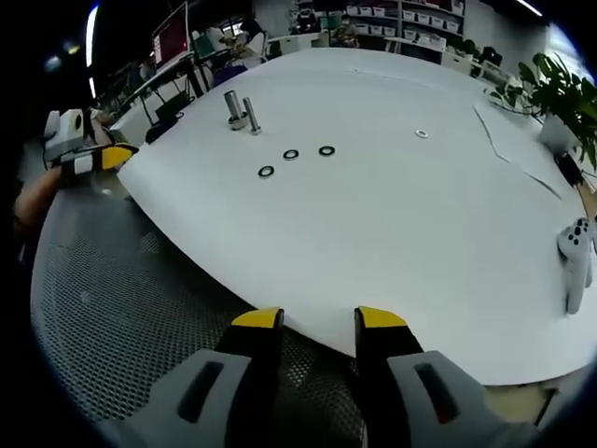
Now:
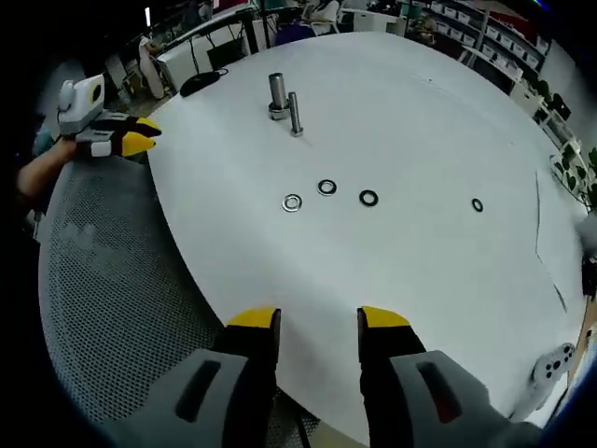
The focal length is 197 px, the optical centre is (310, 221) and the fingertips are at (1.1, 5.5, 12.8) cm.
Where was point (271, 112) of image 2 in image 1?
[232, 124]
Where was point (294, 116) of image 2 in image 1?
[251, 116]
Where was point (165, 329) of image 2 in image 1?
[164, 322]
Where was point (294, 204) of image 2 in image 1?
[267, 172]
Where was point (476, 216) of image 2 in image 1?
[424, 142]
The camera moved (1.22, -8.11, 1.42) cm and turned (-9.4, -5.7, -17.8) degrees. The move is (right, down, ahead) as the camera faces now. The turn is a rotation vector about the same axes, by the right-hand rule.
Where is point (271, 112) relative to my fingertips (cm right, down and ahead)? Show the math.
Same point in image 1: (232, 124)
Lens distortion: too large to triangulate
Estimated depth ≈ 24.0 cm
Right of the camera ≈ -5.4 cm
Down from the camera ≈ -15.2 cm
From the fingertips = (right, down, depth) − fingertips = (-5.4, -15.2, 24.0) − (1.1, 5.5, 12.8) = (-6.5, -20.7, 11.2) cm
Between the fingers? no
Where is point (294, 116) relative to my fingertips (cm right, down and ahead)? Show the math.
Same point in image 1: (251, 116)
Lens distortion: too large to triangulate
Estimated depth ≈ 20.7 cm
Right of the camera ≈ -1.9 cm
Down from the camera ≈ -12.4 cm
From the fingertips = (right, down, depth) − fingertips = (-1.9, -12.4, 20.7) − (1.1, 5.5, 12.8) = (-3.0, -17.9, 7.9) cm
Between the fingers? no
